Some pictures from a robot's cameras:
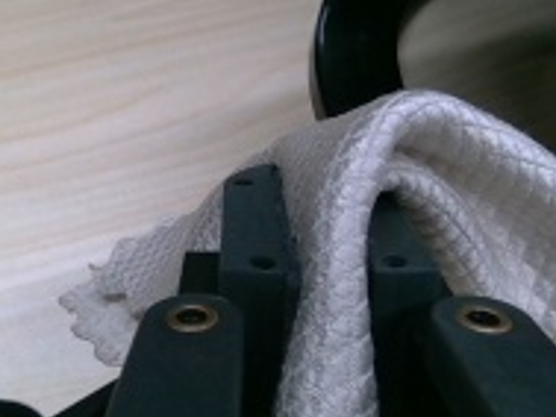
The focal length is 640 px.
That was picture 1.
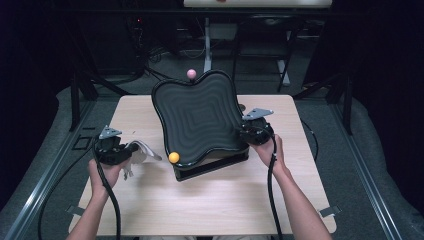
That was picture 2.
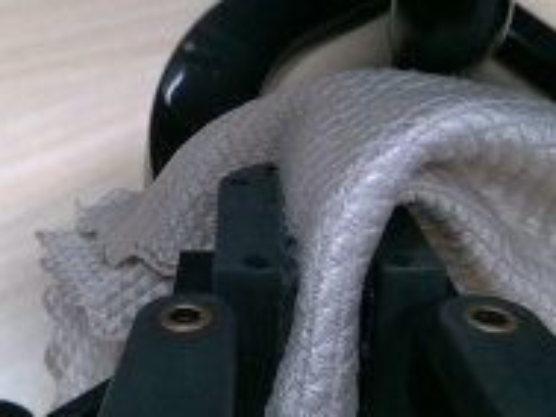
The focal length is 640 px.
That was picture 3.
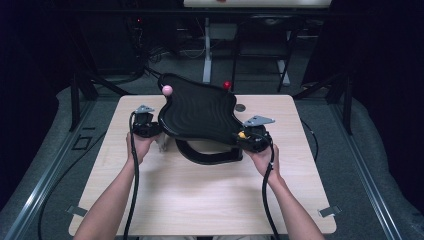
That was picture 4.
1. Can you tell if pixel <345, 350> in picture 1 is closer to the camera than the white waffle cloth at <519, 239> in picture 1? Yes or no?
yes
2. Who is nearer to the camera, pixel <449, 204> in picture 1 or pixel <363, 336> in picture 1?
pixel <363, 336> in picture 1
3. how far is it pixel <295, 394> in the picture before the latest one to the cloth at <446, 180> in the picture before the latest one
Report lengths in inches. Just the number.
1.9
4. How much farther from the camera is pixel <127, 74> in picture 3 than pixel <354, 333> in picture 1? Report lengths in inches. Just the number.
7.0
